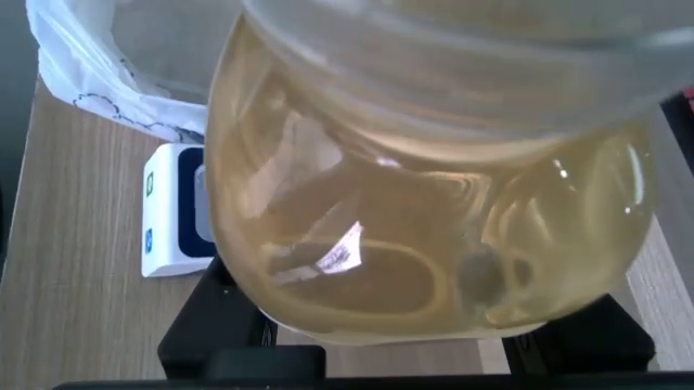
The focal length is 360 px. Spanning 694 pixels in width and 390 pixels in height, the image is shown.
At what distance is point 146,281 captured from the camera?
10.95 inches

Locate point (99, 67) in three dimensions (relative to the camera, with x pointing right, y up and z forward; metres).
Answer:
(-0.193, 0.097, 0.269)

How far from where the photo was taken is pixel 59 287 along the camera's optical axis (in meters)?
0.245

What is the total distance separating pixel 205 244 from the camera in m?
0.280

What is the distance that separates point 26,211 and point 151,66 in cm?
17.5

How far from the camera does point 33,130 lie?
268 millimetres

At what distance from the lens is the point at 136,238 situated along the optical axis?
28.5 cm

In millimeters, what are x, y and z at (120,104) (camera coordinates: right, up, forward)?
(-187, 72, 286)

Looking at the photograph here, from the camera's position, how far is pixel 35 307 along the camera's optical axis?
234 millimetres

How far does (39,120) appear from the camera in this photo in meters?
0.272

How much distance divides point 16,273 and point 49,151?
9.5 centimetres

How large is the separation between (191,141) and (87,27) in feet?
0.362

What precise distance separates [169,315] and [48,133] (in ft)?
0.569

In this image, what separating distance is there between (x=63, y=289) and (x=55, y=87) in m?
0.160

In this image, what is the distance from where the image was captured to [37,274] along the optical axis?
0.240 m

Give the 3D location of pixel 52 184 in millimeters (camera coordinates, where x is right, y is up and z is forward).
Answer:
(-225, 5, 264)

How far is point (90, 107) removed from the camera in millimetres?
290

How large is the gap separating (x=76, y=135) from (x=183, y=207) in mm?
109
